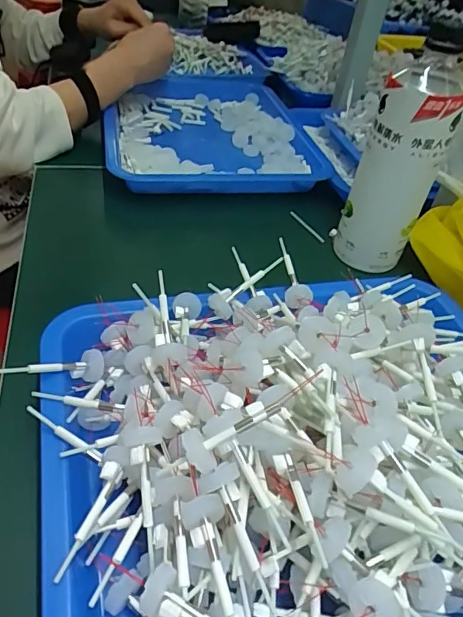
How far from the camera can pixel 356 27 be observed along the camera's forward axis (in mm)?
703

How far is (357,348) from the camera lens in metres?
0.301

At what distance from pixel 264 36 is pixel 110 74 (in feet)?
1.587

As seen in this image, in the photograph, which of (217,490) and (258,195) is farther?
(258,195)

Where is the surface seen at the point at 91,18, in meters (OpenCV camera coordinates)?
(-0.225, -0.466, 0.773)

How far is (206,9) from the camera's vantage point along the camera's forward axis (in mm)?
1090

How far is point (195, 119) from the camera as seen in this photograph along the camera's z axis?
729 millimetres

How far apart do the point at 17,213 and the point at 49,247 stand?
0.276 meters

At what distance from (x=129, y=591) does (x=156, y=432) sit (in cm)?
7.5

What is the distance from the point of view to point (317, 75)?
2.725 ft

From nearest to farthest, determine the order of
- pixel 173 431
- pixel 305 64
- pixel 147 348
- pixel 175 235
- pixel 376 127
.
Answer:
1. pixel 173 431
2. pixel 147 348
3. pixel 376 127
4. pixel 175 235
5. pixel 305 64

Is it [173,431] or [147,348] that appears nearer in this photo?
[173,431]

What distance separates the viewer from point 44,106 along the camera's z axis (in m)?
0.552

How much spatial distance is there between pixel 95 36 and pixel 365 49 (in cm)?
43.9

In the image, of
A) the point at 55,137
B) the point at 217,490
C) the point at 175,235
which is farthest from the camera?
the point at 55,137

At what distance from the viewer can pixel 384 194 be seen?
442 mm

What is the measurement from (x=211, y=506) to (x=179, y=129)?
579mm

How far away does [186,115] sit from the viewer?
72.8 centimetres

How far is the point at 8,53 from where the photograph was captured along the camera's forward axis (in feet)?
2.727

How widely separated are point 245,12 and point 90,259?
85.4cm

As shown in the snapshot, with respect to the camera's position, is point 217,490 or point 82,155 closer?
point 217,490

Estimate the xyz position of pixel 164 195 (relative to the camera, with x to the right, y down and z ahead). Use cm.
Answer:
(-7.6, -12.7, 54.9)

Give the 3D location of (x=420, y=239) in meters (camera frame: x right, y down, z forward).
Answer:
(0.181, -0.067, 0.477)
